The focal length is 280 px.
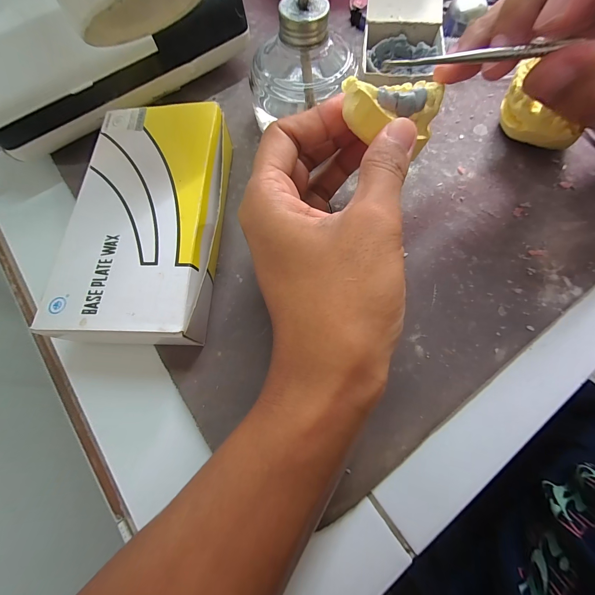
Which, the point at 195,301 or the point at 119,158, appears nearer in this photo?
the point at 195,301

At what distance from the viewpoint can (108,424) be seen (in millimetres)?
151

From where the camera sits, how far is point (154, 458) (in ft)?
0.48

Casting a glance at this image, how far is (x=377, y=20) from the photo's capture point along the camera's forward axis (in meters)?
0.20

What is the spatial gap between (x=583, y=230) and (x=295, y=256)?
20.0 cm

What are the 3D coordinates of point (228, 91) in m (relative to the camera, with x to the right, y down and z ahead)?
(-0.058, -0.172, 0.232)

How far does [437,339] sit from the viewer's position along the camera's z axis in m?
0.16

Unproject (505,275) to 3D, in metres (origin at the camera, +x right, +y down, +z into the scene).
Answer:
(0.127, -0.013, 0.169)

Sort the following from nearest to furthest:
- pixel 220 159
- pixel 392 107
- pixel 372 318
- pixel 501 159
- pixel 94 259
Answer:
1. pixel 372 318
2. pixel 392 107
3. pixel 94 259
4. pixel 220 159
5. pixel 501 159

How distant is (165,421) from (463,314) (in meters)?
0.18

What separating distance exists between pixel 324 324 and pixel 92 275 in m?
0.13

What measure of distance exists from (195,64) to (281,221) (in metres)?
0.19

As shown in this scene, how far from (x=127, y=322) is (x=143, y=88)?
178mm

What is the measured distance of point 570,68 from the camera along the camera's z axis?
0.10 meters

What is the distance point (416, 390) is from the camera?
0.15 m

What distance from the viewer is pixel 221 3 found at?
193mm

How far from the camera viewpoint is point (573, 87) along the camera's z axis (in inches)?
4.11

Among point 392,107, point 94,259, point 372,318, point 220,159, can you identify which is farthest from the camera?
point 220,159

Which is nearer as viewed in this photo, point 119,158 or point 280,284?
point 280,284

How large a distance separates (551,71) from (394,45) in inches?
5.82

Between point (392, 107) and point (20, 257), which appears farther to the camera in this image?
point (20, 257)

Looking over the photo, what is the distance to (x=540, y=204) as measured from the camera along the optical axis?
0.18m

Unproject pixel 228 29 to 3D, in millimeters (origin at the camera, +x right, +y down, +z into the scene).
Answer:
(-51, -197, 205)
